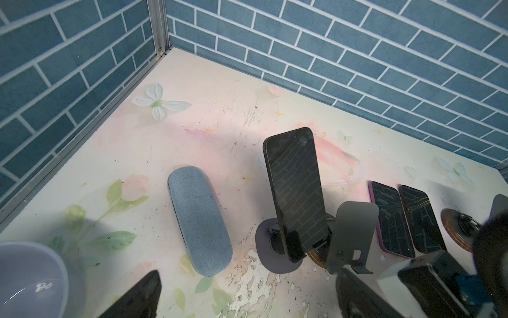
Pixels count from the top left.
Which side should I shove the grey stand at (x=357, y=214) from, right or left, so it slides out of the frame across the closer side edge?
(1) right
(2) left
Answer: (2)
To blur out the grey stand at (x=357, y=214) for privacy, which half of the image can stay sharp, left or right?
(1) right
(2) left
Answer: (2)
